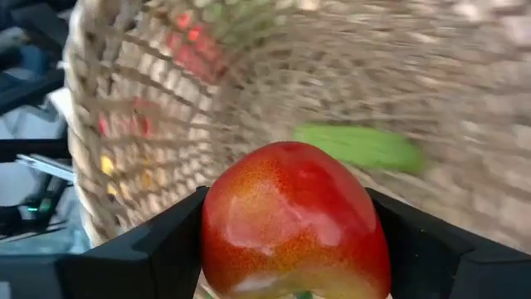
**Question:** When a scanner sweeps this picture from top to bottom, does it reach the red-and-yellow fruit at 295,220 earlier than the cucumber?
[A] yes
[B] no
**Answer:** B

**Question:** Does the red-and-yellow fruit at 295,220 fall short of being as far from the camera as the cucumber?
[A] yes
[B] no
**Answer:** A

**Question:** Swinging the camera right or left: which one points it more at the cucumber?
[A] right
[B] left
**Answer:** A

